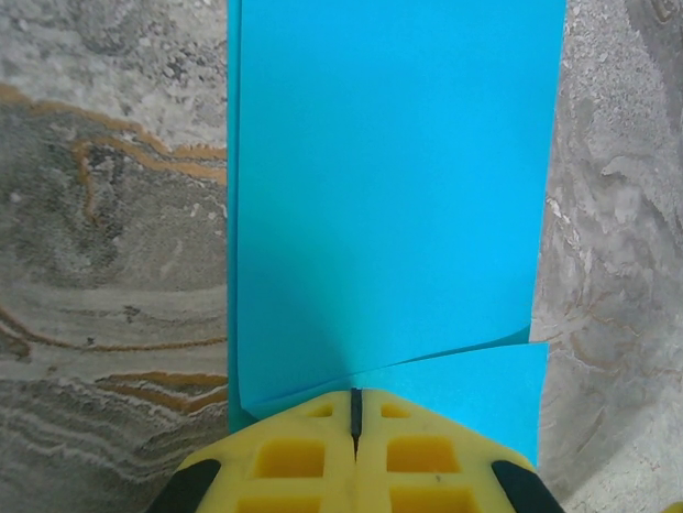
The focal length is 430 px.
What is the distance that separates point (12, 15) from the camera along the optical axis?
0.056 metres

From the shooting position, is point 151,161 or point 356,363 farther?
point 356,363

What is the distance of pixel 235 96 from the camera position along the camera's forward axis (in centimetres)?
7.4

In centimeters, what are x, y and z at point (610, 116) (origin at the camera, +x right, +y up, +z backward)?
(9.9, 5.1, -15.5)

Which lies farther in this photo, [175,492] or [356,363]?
[356,363]

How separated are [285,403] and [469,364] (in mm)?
55

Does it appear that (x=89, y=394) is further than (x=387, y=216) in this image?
No

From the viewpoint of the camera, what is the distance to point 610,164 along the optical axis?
0.521 ft

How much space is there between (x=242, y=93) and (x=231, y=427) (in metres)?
0.060

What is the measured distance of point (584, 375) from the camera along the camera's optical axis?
0.536ft

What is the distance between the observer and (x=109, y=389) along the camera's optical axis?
0.067m

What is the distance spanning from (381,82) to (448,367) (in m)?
0.071

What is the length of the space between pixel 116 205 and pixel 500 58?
9.8cm

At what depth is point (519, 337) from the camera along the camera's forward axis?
5.12 inches

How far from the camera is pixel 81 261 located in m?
0.063

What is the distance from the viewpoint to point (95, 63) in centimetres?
6.2

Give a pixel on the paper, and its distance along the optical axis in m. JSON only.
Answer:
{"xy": [387, 176], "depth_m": 0.093}

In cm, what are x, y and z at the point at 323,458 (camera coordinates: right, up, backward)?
(-0.3, -3.2, -6.8)
